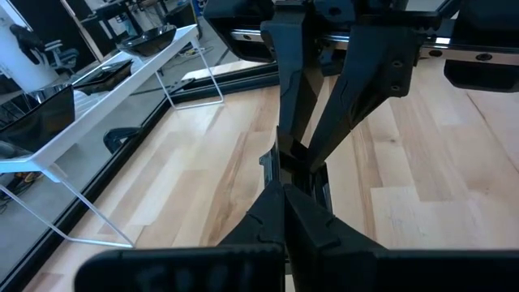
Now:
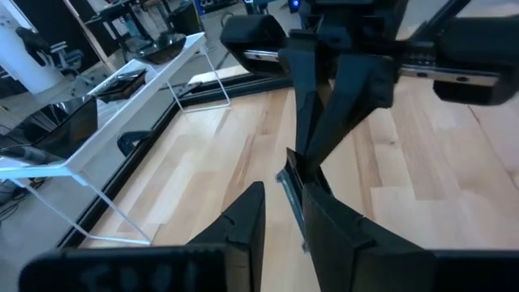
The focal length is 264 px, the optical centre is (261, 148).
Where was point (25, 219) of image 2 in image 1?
[14, 220]
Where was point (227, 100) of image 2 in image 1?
[220, 97]
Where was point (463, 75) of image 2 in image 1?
[485, 52]
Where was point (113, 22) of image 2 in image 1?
[110, 21]
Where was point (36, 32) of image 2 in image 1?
[31, 30]
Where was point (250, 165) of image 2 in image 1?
[242, 164]
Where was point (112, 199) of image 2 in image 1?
[94, 198]
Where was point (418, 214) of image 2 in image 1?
[422, 216]
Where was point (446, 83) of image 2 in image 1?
[460, 67]
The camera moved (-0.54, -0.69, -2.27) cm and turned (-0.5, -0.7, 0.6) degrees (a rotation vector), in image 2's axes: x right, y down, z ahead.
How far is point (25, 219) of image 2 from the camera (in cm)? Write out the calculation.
Same point in image 1: (14, 220)
Lens distortion: small
Without the rotation = (14, 220) rotated by (0.5, 0.7, -0.6) degrees = (21, 219)
Shift in x = 21 - 25 = -4 px, too small to triangulate
Estimated depth: about 204.8 cm
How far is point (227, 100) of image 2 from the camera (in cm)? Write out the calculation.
Same point in image 1: (220, 97)
Lens distortion: small
Without the rotation = (220, 97) rotated by (0.5, 0.7, -0.6) degrees = (223, 95)
Shift in y = 95 - 100 = -5 px, too small to triangulate
Estimated depth: about 58.6 cm
